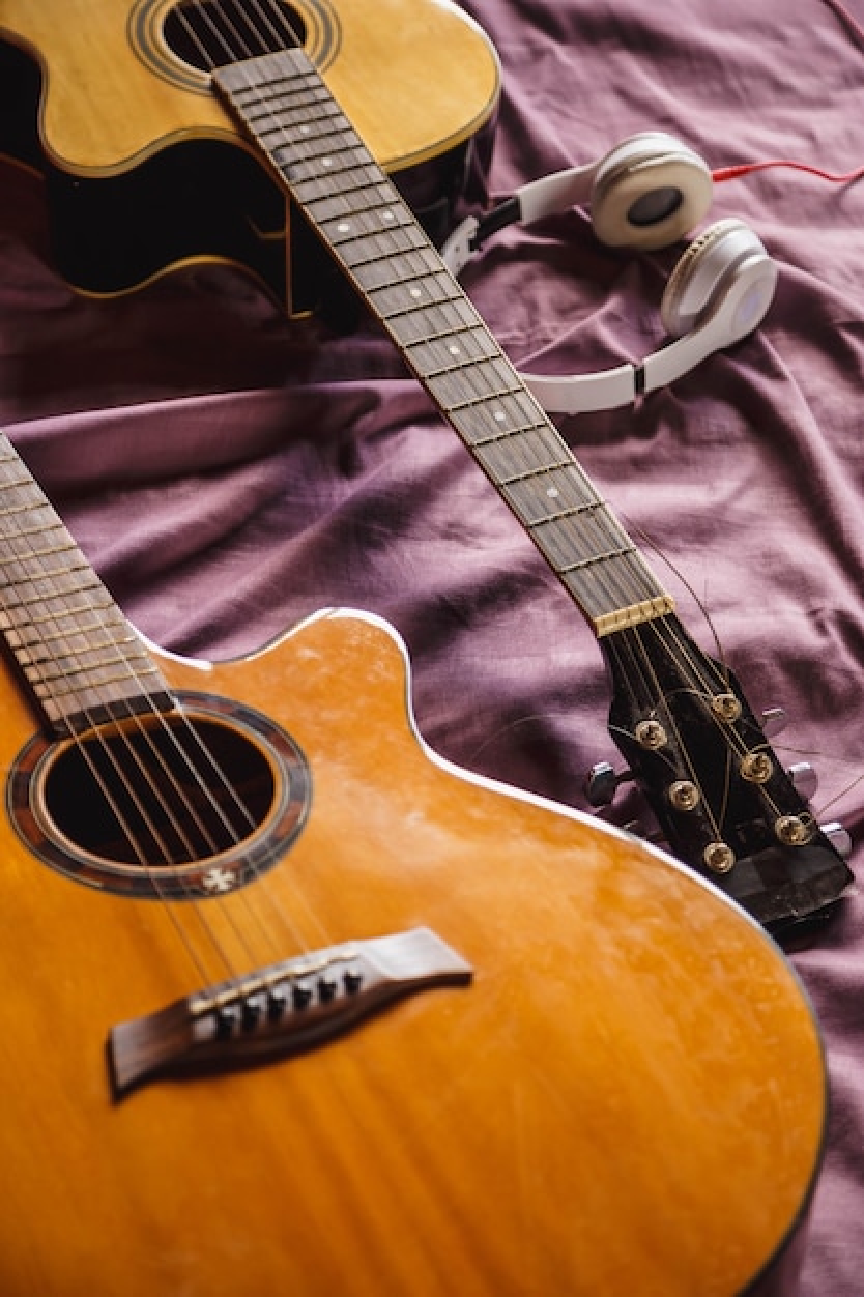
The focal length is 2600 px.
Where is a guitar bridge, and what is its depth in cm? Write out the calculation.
Position in the image: (282, 1007)
Edge pixels: (112, 1061), (456, 954)
Apparent span = √((456 − 112)² + (1061 − 954)²) = 360 px
Actual span ≈ 14.3 cm
Distance = focal length × actual span / apparent span = 2600 × 14.3 / 360 = 103.3 cm
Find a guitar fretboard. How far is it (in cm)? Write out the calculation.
Position in the image: (442, 332)
Edge pixels: (251, 59), (637, 622)
Apparent span = √((637 − 251)² + (622 − 59)²) = 683 px
Actual span ≈ 35.5 cm
Distance = focal length × actual span / apparent span = 2600 × 35.5 / 683 = 135.1 cm
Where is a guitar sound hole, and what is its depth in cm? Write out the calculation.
Position in the image: (164, 800)
Edge pixels: (13, 813), (307, 788)
Apparent span = √((307 − 13)² + (813 − 788)²) = 295 px
Actual span ≈ 13.1 cm
Distance = focal length × actual span / apparent span = 2600 × 13.1 / 295 = 115.5 cm
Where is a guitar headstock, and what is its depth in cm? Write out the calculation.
Position in the image: (717, 777)
Edge pixels: (618, 632), (813, 923)
Apparent span = √((813 − 618)² + (923 − 632)²) = 350 px
Actual span ≈ 16.0 cm
Distance = focal length × actual span / apparent span = 2600 × 16.0 / 350 = 118.9 cm
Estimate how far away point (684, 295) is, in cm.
146.4
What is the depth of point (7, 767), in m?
1.126
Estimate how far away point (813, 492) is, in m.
1.418
